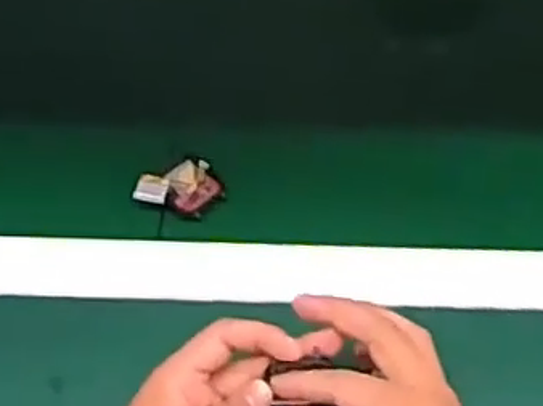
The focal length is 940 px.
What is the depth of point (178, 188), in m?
0.60
